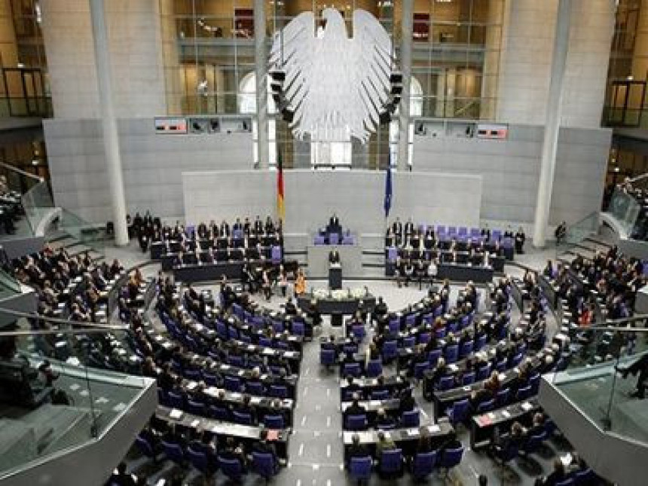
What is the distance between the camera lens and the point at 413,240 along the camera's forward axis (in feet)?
85.9

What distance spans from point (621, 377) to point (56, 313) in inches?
605

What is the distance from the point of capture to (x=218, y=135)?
30.8 metres

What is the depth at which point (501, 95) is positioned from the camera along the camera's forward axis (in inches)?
1200

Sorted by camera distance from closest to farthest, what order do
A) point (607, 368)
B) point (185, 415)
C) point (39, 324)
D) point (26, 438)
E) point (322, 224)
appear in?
point (26, 438)
point (607, 368)
point (39, 324)
point (185, 415)
point (322, 224)

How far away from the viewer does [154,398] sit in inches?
404

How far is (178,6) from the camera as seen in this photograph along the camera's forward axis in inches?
1216

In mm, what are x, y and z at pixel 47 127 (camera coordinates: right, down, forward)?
(-13765, -5731, 28469)

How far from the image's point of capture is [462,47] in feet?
102

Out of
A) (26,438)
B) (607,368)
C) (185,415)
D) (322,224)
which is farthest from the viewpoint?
(322,224)

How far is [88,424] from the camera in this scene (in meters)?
8.28

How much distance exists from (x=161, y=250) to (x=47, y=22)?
13009 mm

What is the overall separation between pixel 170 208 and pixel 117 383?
22688 millimetres

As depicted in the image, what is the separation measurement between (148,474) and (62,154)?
21.0 metres

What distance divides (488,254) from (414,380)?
10.2 metres

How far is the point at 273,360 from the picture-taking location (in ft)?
54.3

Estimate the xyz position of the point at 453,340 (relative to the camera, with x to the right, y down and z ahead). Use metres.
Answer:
(3.90, 2.96, 17.28)

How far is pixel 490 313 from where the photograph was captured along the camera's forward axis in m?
19.8

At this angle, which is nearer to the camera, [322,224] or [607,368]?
[607,368]

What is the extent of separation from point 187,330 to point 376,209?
14.0m

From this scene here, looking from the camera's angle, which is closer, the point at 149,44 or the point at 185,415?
the point at 185,415

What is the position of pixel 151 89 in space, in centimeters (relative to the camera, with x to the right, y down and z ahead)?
(-913, -815, 3038)

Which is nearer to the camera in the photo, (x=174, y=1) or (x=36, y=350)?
(x=36, y=350)
